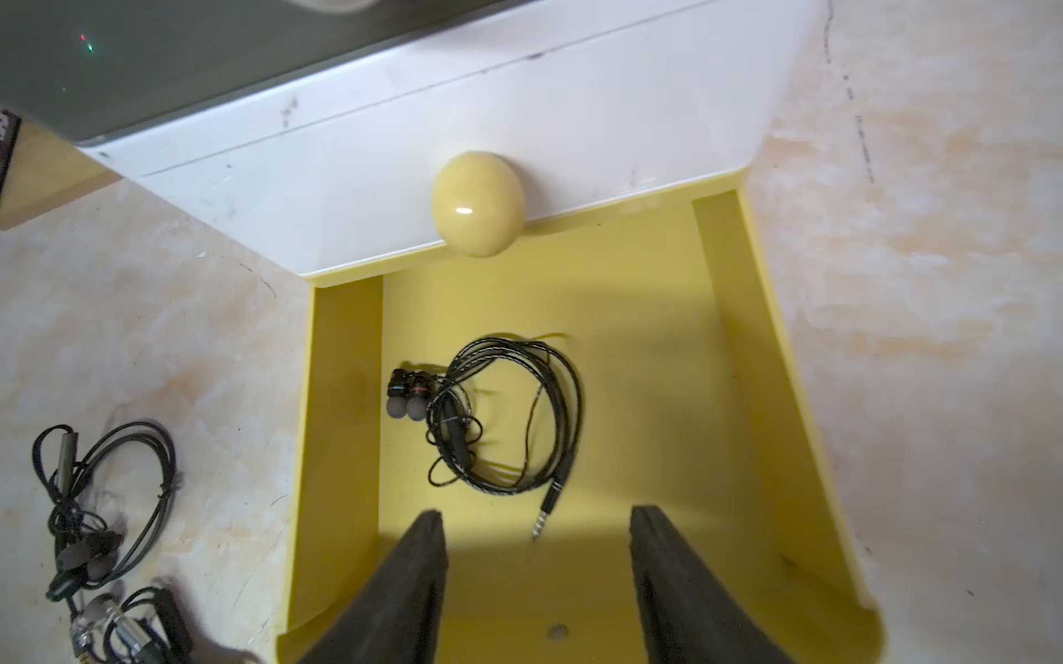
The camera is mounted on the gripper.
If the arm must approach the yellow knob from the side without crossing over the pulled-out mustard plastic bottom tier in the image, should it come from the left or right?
left

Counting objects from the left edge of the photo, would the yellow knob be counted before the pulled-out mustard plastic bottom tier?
yes

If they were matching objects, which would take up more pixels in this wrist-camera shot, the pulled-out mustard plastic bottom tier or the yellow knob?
the yellow knob

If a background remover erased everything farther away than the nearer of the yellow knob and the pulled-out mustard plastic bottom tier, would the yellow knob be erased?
no

